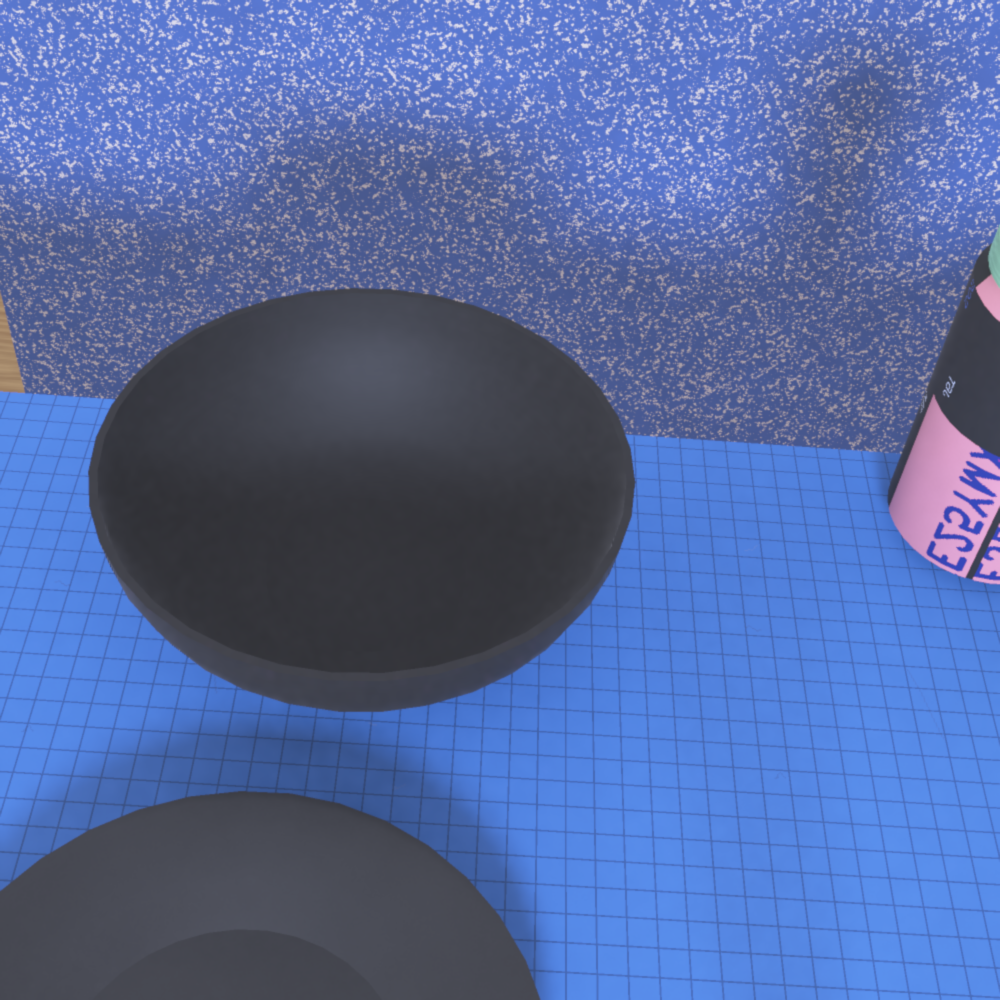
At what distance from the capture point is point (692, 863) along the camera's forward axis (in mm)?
460

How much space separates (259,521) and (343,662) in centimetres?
7.3

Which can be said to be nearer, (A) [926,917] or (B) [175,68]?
(A) [926,917]

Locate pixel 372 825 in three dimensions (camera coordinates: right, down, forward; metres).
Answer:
(-0.040, 0.101, 0.441)

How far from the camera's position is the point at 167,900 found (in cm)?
43.0

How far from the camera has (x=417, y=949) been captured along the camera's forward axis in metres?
0.423

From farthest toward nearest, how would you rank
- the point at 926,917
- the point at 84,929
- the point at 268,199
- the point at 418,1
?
the point at 268,199
the point at 418,1
the point at 926,917
the point at 84,929

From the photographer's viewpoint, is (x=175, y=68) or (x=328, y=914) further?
(x=175, y=68)

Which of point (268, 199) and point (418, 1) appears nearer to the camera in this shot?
point (418, 1)

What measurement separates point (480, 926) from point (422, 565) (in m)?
0.152

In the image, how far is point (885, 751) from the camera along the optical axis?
0.495 m

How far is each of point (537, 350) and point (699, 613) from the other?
0.380ft

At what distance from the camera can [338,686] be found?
42.6 cm

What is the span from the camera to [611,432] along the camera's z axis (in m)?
0.507

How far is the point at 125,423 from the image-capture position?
0.501m

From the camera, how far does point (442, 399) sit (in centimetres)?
56.2

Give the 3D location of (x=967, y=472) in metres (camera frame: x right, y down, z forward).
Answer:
(0.169, -0.010, 0.513)

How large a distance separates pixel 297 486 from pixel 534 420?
0.096m

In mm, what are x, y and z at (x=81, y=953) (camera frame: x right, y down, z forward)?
(-123, 133, 417)

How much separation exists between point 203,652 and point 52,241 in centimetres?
60.6

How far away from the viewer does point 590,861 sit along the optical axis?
458mm

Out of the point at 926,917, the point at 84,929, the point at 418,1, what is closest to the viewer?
the point at 84,929

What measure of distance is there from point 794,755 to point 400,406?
0.202 metres
